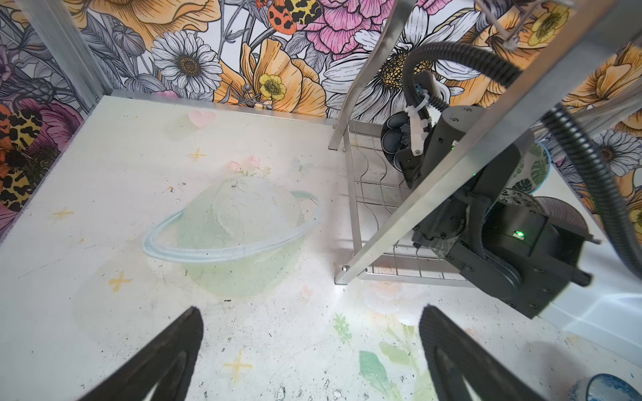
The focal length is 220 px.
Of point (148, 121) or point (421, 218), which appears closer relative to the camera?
point (421, 218)

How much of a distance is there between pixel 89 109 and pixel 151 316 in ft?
1.47

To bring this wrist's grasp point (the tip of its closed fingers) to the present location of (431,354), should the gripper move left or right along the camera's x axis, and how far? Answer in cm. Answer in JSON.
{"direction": "right", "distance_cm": 4.8}

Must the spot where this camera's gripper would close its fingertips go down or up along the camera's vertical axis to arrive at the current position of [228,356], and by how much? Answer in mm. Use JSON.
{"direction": "down", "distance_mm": 138}

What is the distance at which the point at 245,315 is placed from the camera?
0.30 metres

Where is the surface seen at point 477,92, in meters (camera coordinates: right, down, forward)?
(0.390, -0.224, 0.533)

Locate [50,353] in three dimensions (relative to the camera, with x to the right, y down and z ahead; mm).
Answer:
(-290, 167, 249)

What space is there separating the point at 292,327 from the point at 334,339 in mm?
60

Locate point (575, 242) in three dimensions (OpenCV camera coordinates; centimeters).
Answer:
(19.9, 3.5, 17.0)

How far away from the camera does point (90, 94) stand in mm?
461

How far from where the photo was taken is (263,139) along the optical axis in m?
0.47

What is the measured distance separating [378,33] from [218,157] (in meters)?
0.37

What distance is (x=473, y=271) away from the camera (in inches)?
7.88

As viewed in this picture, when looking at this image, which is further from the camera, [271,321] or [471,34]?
[471,34]

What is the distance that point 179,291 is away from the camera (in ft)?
1.00

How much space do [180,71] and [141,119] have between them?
0.402 ft

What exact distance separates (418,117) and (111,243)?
420mm

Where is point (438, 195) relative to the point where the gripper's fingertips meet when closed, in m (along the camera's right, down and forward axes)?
(0.090, -0.050, 0.066)

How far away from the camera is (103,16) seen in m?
0.39

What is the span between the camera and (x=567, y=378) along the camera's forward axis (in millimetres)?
341

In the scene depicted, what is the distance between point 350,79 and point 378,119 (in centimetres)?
13.7

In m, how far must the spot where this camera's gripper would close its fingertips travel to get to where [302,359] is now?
0.25

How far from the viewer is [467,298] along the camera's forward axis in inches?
14.81

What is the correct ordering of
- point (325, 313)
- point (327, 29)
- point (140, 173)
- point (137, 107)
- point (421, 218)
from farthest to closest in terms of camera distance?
point (137, 107)
point (327, 29)
point (140, 173)
point (325, 313)
point (421, 218)

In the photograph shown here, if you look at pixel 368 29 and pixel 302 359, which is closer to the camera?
pixel 302 359

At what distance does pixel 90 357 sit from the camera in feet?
0.83

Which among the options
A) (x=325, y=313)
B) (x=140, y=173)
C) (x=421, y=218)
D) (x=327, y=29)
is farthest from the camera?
(x=327, y=29)
